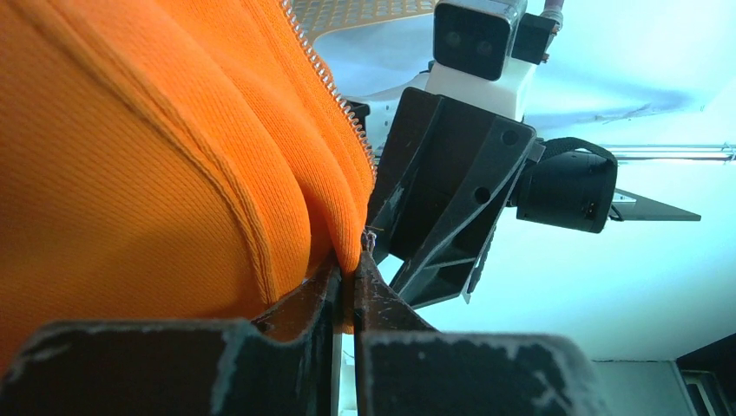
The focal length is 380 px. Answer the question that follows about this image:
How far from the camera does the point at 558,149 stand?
281 millimetres

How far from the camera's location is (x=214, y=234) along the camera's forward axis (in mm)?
100

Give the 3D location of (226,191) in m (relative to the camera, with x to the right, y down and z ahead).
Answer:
(-0.035, -0.005, 0.094)

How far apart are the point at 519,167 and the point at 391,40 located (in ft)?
1.708

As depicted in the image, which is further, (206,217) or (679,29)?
(679,29)

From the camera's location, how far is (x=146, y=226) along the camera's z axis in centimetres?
9.2

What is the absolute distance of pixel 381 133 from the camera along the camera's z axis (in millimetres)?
442

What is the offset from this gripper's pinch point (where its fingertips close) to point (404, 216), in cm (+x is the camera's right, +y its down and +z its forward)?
(2.8, -1.4, 7.3)

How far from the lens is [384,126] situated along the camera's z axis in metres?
0.442

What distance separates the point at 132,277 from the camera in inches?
3.90

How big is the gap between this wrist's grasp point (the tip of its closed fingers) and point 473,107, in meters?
0.108

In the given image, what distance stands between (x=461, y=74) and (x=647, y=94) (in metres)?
0.714

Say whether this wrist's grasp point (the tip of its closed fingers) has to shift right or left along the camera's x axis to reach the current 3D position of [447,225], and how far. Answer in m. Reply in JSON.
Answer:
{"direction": "right", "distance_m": 0.045}

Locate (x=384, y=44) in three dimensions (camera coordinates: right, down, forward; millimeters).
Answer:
(29, -286, 644)

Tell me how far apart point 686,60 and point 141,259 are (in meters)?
0.886

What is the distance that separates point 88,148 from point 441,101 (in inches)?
6.41

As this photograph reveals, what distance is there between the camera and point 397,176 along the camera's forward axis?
0.197 meters

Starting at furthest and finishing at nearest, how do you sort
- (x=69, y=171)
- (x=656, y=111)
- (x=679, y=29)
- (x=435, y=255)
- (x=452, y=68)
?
(x=656, y=111)
(x=679, y=29)
(x=452, y=68)
(x=435, y=255)
(x=69, y=171)

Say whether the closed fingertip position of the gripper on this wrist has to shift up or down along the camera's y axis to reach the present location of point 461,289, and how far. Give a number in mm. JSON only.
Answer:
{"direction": "down", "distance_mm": 29}

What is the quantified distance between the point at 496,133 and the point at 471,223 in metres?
0.050

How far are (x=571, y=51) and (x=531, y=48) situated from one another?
579 mm

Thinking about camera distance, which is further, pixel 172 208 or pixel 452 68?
pixel 452 68

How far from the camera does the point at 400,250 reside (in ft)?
0.742

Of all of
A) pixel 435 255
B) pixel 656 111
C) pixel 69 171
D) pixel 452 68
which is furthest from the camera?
pixel 656 111

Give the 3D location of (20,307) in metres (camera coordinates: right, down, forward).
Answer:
(-0.086, 0.024, 0.092)

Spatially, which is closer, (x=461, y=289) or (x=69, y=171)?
(x=69, y=171)

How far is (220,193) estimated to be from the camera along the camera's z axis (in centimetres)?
9.5
